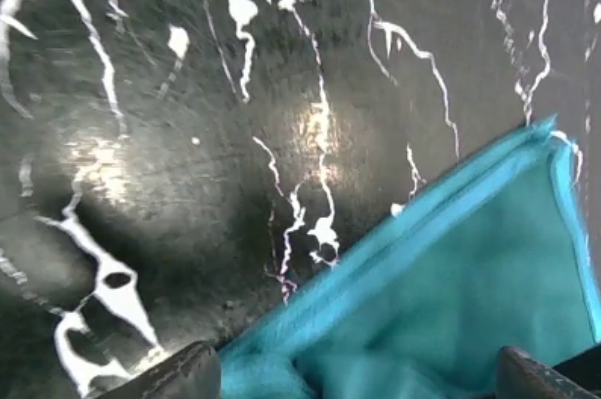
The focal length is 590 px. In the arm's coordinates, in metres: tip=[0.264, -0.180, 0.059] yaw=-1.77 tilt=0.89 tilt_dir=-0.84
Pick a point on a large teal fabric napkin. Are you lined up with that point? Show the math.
Large teal fabric napkin: pixel (347, 387)
Going straight down, the gripper lands at: (269, 318)
Gap right in the image ≈ 0.019 m
Gap up in the image ≈ -0.022 m
Image right, in the arm's axes = (cos(yaw), sin(yaw)) = (cos(-1.77), sin(-1.77)) = (-0.198, -0.980)
Image up, in the arm's axes = (-sin(yaw), cos(yaw)) = (0.980, -0.198)
Move = gap right × image right + gap up × image up = 0.019 × (-0.198, -0.980) + (-0.022) × (0.980, -0.198) = (-0.025, -0.014) m
Target = tip + move = (0.264, -0.180) + (-0.025, -0.014) = (0.239, -0.194) m
Length of the move = √((-0.025)² + (-0.014)²) = 0.029 m
Lined up (within 0.02 m)? 0.029 ≥ 0.02, so no
